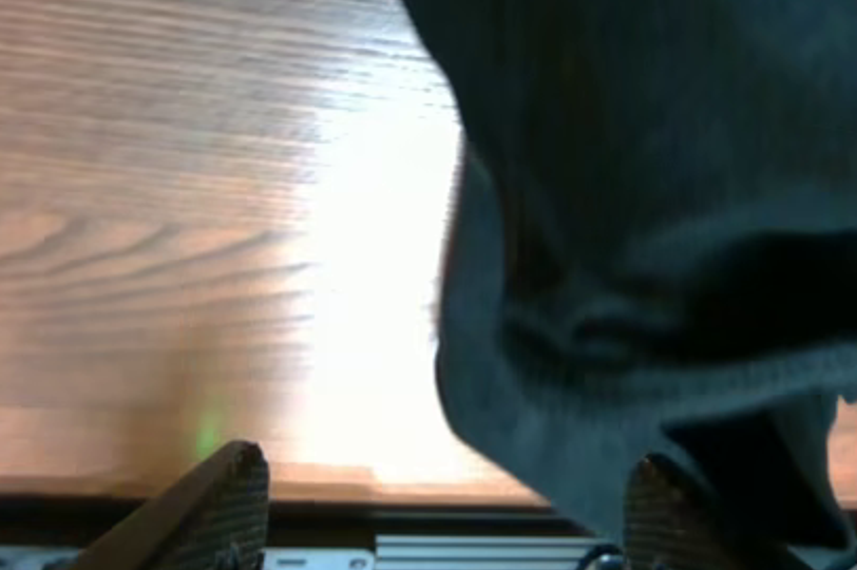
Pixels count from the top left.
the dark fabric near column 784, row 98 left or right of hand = right
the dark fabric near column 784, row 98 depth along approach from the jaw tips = 4.7 cm
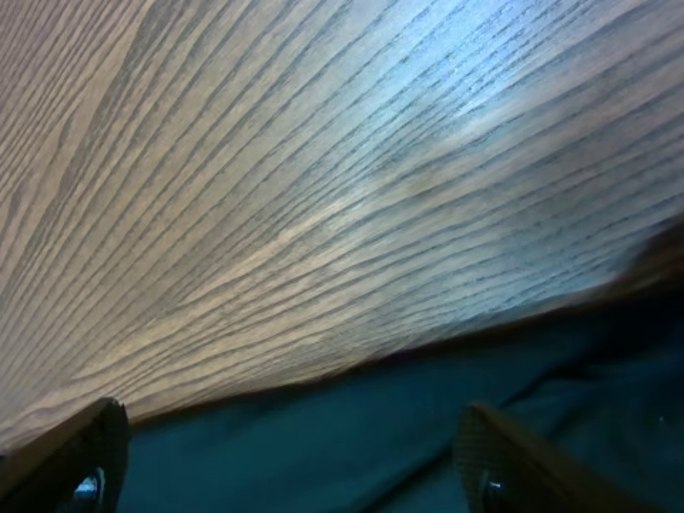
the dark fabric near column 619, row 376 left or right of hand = right
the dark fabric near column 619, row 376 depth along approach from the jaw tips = 7.1 cm
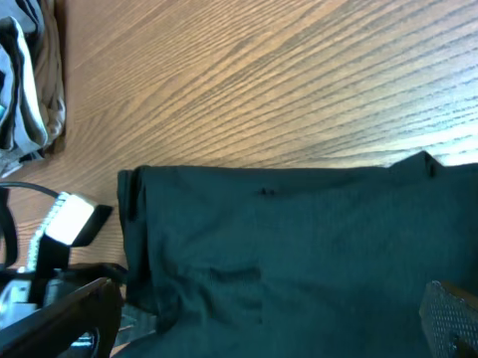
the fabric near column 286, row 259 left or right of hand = right
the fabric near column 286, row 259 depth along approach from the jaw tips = 11.7 cm
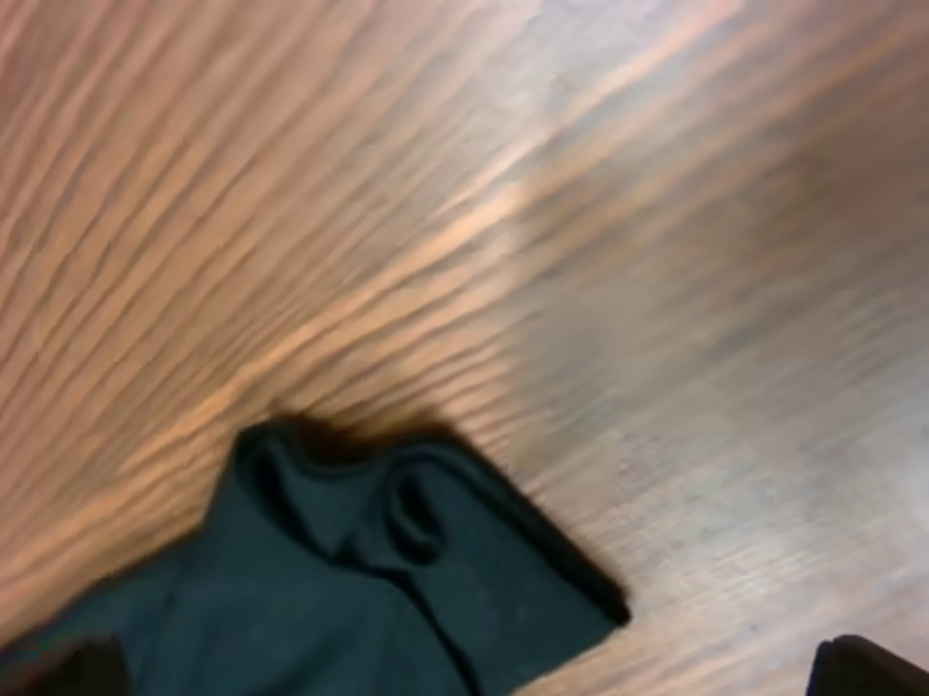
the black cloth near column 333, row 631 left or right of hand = left
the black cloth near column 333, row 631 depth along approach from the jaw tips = 15.1 cm
